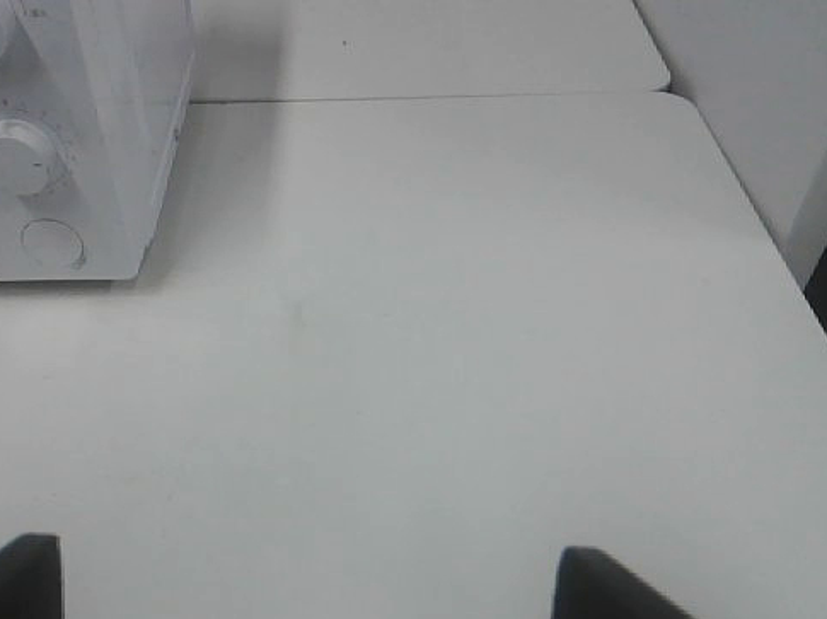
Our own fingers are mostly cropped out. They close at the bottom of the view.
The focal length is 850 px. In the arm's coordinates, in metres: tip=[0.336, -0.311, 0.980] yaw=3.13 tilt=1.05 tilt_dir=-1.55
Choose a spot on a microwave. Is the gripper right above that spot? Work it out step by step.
Microwave: at (77, 103)
Going straight down, the gripper lands: below the image
Error right in the image ~ -0.124 m
Error up in the image ~ 0.340 m
Image right, in the arm's axes = (cos(yaw), sin(yaw)) = (cos(3.13), sin(3.13)) = (-1.000, 0.012)
Image up, in the arm's axes = (-sin(yaw), cos(yaw)) = (-0.012, -1.000)
Move = error right * image right + error up * image up = -0.124 * (-1.000, 0.012) + 0.340 * (-0.012, -1.000) = (0.120, -0.341) m
Goal = tip + move = (0.336, -0.311) + (0.120, -0.341) = (0.456, -0.652) m
Length of the move = sqrt(0.120**2 + (-0.341)**2) = 0.361 m
Lined up (within 0.02 m)? 0.361 >= 0.02, so no
